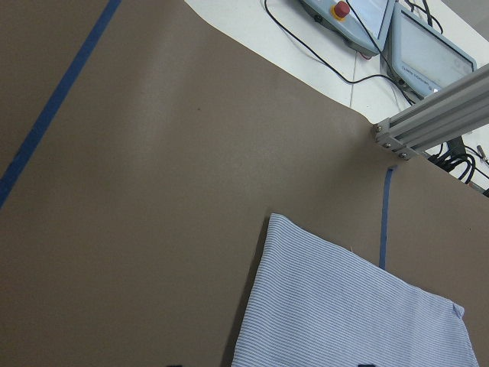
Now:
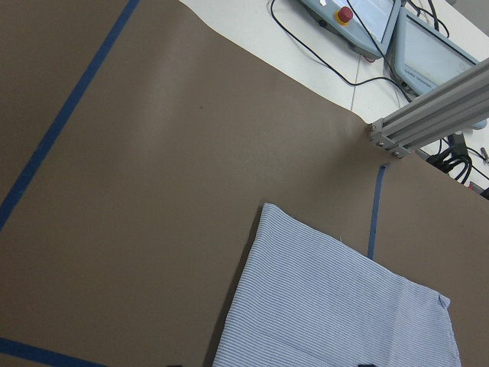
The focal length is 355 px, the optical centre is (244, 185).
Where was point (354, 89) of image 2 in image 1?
[352, 87]
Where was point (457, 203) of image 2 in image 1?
[464, 205]
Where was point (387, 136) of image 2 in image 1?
[395, 137]
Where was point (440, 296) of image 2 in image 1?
[455, 305]
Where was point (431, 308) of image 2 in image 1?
[446, 319]
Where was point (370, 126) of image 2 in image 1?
[376, 126]
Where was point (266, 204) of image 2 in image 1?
[273, 215]
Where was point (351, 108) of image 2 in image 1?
[349, 107]
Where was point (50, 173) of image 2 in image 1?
[28, 189]
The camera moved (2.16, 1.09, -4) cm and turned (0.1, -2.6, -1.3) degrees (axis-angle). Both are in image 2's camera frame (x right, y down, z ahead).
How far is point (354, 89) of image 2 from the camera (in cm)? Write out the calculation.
In image 1: (352, 87)
Lens distortion: small
With the camera's turn undone = (352, 87) rotated by (-0.1, 2.6, 1.3) degrees = (372, 89)
Disparity in x = 372 - 354 = 18 px
Pixels from centre = 372 - 244 = 128 px
Depth = (focal length * move right - pixels from centre * move ahead) / disparity = (355 * 2.16 - 128 * (-4)) / 18 = (766.8 - (-512)) / 18 = 1278.8 / 18 = 71.0 cm
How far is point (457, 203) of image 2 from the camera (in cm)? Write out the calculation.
In image 1: (464, 205)
Lens distortion: small
With the camera's turn undone = (464, 205) rotated by (-0.1, 2.6, 1.3) degrees = (486, 212)
Disparity in x = 486 - 457 = 29 px
Pixels from centre = 486 - 244 = 242 px
Depth = (focal length * move right - pixels from centre * move ahead) / disparity = (355 * 2.16 - 242 * (-4)) / 29 = (766.8 - (-968)) / 29 = 1734.8 / 29 = 59.8 cm
